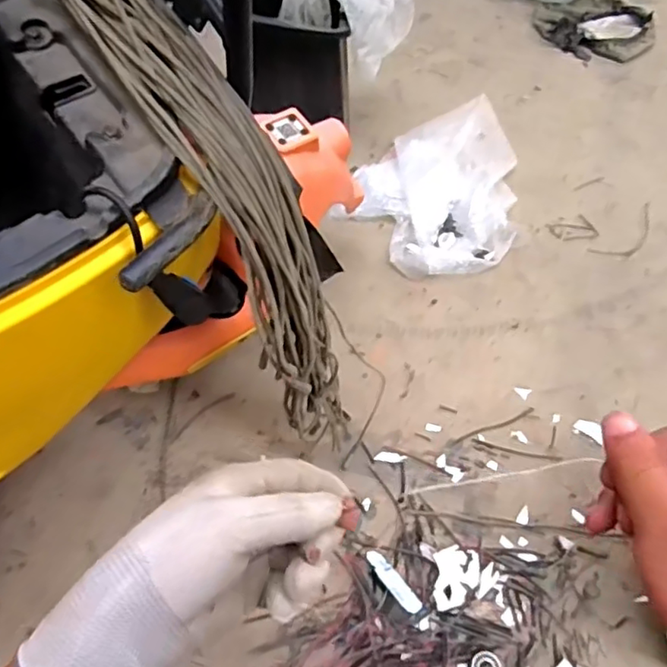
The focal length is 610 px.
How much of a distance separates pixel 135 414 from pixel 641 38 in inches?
58.55

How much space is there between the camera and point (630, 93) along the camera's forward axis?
138.5cm

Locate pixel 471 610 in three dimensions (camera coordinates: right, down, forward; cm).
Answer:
(17.0, 34.0, 75.8)

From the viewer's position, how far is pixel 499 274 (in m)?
1.076

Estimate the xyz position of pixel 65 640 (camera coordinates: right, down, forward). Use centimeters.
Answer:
(-11.8, 13.5, 27.5)

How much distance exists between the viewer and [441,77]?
1.442 meters

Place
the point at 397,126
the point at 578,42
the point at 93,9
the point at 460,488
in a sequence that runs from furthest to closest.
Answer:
the point at 578,42, the point at 397,126, the point at 460,488, the point at 93,9

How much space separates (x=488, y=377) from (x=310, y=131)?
18.87 inches

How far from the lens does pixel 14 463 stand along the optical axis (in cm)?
69.9

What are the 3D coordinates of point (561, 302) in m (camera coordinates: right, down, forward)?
(0.394, -0.054, 1.036)

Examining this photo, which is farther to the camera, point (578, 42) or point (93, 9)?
point (578, 42)

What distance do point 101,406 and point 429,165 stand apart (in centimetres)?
76.4

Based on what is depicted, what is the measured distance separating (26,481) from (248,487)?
74.6 cm

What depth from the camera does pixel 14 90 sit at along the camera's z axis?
0.488 meters

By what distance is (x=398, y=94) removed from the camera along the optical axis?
1379 mm

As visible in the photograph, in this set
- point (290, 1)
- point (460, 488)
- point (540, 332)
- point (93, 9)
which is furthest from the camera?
point (290, 1)

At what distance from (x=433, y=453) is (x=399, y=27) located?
0.773 meters

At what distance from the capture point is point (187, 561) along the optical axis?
0.283m

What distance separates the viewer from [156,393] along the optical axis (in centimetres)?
97.5

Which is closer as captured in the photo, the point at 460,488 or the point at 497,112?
the point at 460,488

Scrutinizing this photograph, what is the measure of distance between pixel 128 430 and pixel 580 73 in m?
1.307

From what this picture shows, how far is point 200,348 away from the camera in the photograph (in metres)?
0.789
